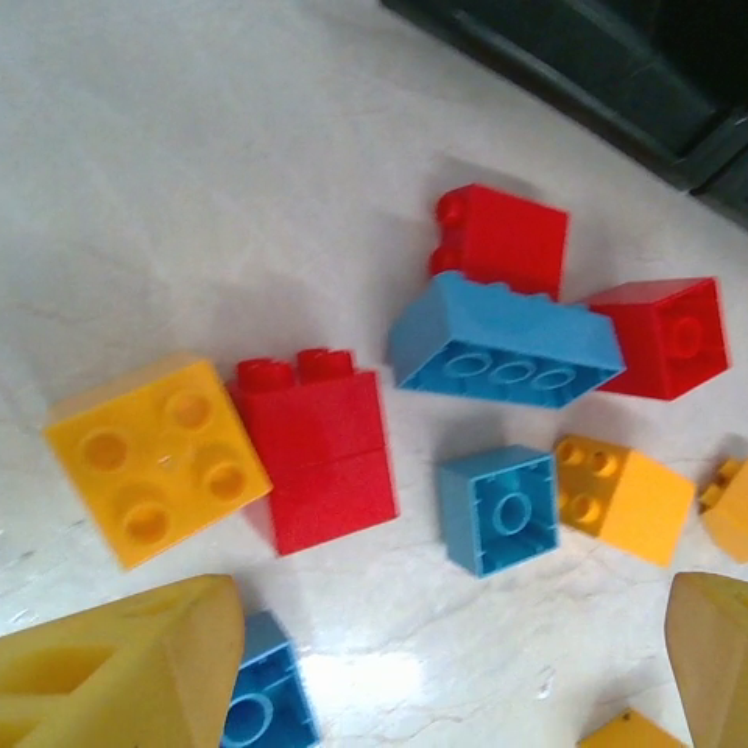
Which side, right or left, should the arm veer to avoid clipping the red lego at <499, 237>?

Left

Passing an item from the spot of the blue brick at <271, 716> to the spot of the blue lego at <468, 338>, which image direction does it move: right or left?

Right

Should a gripper that must stay clear of the blue brick at <271, 716> avoid moving right from the blue lego at <468, 338>, as seen by the camera?

No

If you slide a sheet of paper up over the printed photo from its bottom edge, which of the blue lego at <468, 338> or the blue brick at <271, 716> gets hidden first?

The blue brick

